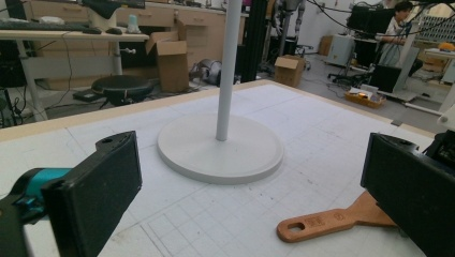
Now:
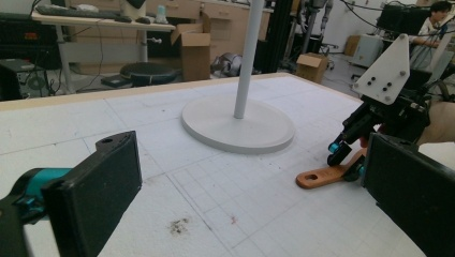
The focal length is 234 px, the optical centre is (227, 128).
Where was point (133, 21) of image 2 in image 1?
[103, 33]
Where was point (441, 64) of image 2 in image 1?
[409, 60]
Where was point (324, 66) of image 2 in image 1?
[301, 67]
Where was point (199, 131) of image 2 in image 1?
[177, 161]
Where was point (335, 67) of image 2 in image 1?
[311, 68]
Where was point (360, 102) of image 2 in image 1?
[344, 107]
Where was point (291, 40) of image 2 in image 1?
[267, 42]
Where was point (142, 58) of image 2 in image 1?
[116, 70]
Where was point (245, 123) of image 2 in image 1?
[229, 146]
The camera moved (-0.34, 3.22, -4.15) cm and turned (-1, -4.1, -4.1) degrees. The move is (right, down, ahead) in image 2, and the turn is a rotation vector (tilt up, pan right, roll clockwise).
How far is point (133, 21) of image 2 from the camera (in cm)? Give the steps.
In image 1: (103, 33)
Lens distortion: small
Corrected for the turn = (103, 33) rotated by (1, 4.1, 4.1) degrees = (130, 24)
Shift in x = 130 − 133 = -3 px, too small to triangulate
Depth by eye ≈ 155.4 cm
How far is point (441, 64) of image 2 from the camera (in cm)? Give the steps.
In image 1: (409, 60)
Lens distortion: small
Corrected for the turn = (409, 60) rotated by (1, 4.1, 4.1) degrees = (444, 66)
Shift in x = 444 − 441 = 3 px, too small to triangulate
Depth by eye ≈ 299.5 cm
